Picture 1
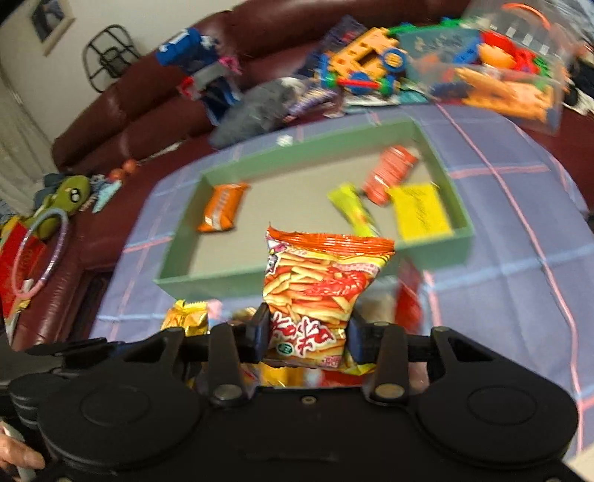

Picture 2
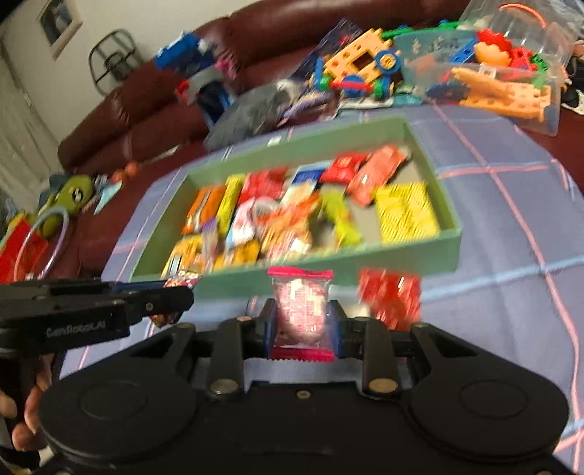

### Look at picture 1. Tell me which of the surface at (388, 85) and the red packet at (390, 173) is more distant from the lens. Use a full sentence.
Of the surface at (388, 85) and the red packet at (390, 173), the more remote from the camera is the surface at (388, 85).

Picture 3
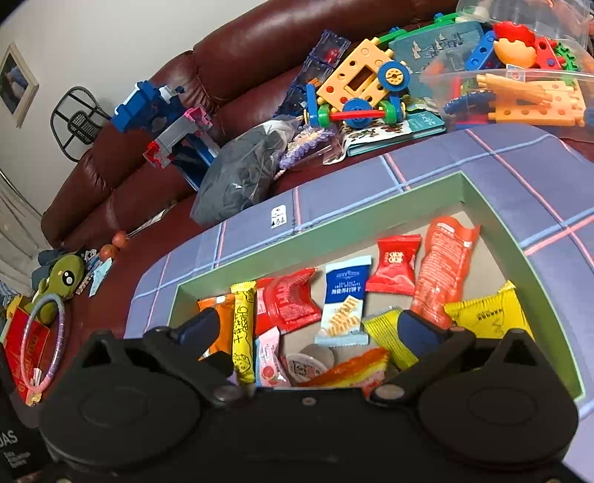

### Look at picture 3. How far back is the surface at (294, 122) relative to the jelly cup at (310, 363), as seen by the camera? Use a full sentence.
The depth gap between the jelly cup at (310, 363) and the farther surface at (294, 122) is 39.4 centimeters.

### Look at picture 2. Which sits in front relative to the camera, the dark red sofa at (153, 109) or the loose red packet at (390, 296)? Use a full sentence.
In the comparison between the dark red sofa at (153, 109) and the loose red packet at (390, 296), the closer to the camera is the loose red packet.

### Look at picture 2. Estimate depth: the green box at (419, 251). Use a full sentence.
Relative to the camera, the green box at (419, 251) sits at a depth of 21.3 centimeters.

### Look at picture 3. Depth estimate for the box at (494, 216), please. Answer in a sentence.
The distance between the camera and the box at (494, 216) comes out to 20.2 centimeters.

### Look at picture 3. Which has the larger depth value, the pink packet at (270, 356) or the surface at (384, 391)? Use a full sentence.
Looking at the pink packet at (270, 356) and the surface at (384, 391), the one further back is the pink packet at (270, 356).

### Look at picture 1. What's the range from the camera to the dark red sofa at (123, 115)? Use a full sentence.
Along the camera's viewing axis, the dark red sofa at (123, 115) is 111.3 centimeters out.

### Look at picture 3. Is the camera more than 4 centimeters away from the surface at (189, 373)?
yes

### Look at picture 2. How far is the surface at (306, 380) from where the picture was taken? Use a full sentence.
From where the picture was taken, the surface at (306, 380) is about 21.7 centimeters away.

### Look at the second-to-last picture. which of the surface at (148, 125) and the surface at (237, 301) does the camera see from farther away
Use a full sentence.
As for the surface at (148, 125) and the surface at (237, 301), the farther away is the surface at (148, 125).

